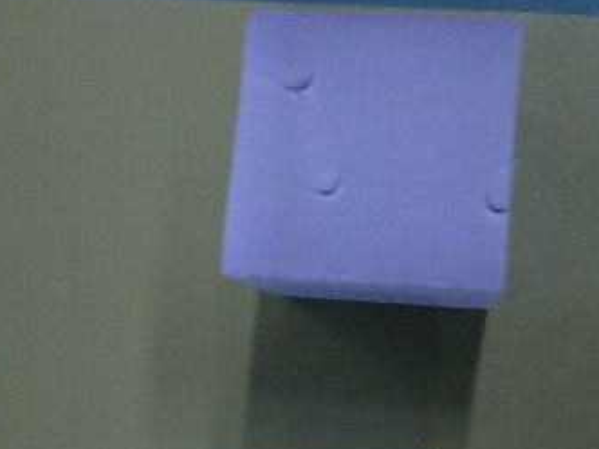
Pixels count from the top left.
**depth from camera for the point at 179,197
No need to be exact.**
10 in.

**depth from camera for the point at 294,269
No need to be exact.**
8 in.

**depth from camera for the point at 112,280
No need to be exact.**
10 in.

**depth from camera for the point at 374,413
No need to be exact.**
10 in.

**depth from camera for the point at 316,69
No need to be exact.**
8 in.

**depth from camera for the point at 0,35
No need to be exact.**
11 in.

